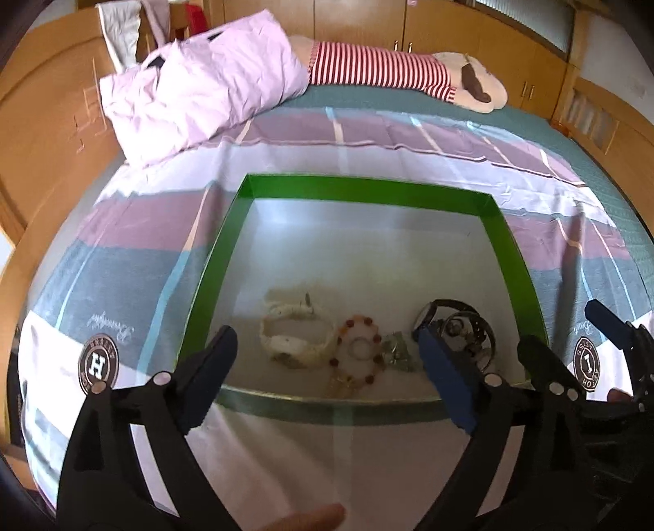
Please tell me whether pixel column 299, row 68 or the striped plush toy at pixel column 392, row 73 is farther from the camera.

The striped plush toy at pixel column 392, row 73

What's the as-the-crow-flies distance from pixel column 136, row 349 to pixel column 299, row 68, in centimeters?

72 centimeters

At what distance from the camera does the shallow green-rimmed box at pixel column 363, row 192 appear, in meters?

0.25 meters

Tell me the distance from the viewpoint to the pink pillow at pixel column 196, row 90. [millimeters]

388 millimeters

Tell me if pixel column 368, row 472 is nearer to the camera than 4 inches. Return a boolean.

False

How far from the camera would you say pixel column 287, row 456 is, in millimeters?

152 millimeters

